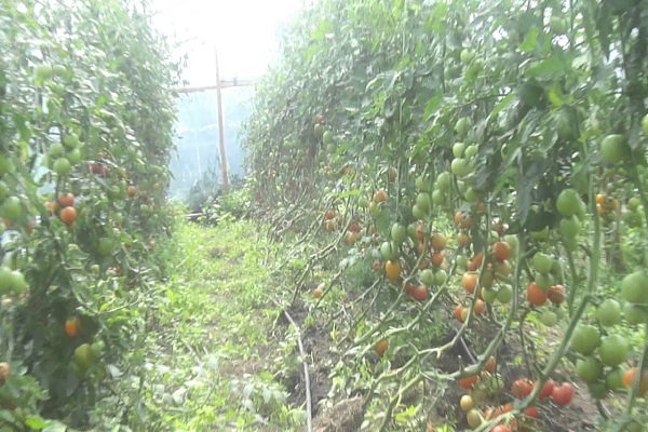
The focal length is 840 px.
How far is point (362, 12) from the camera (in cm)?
208.4
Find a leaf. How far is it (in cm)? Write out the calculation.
Position in the image: (528, 188)
Opposite edges: (520, 223), (538, 161)
Apparent size = √((538 − 520)² + (223 − 161)²) = 65 px
True size ≈ 13.0 cm
Distance from the camera = focal length × true size / apparent size = 840 × 13.0 / 65 = 168.0 cm
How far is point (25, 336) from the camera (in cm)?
188.5
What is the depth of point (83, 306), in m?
1.900
